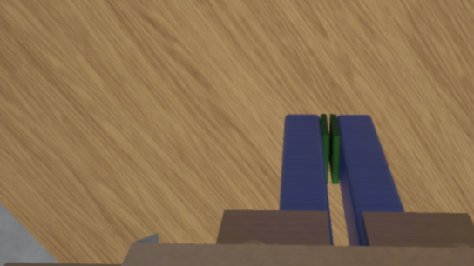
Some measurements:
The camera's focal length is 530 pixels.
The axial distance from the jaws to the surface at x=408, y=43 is 0.284 m.
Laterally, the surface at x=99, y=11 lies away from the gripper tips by 0.175 m to the left.
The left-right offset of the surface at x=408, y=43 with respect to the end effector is 0.084 m to the right.
